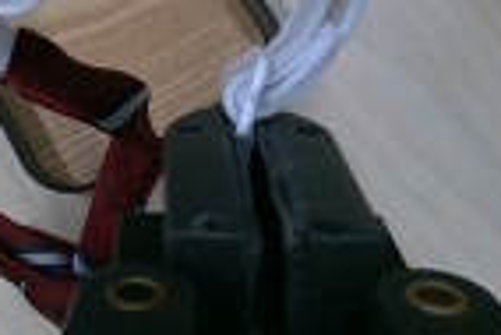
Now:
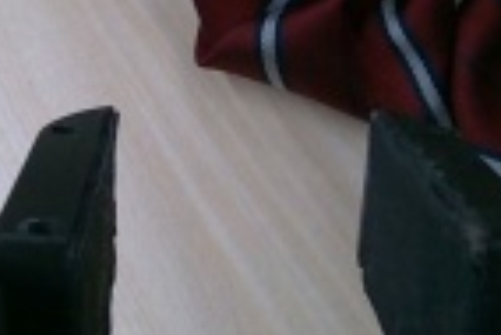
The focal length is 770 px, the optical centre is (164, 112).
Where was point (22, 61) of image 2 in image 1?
out of view
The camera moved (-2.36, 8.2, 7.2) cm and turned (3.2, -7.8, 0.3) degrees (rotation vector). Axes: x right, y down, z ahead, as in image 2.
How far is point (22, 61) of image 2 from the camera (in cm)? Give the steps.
Match in image 1: out of view, so can't triangulate
Estimated depth ≈ 22.1 cm
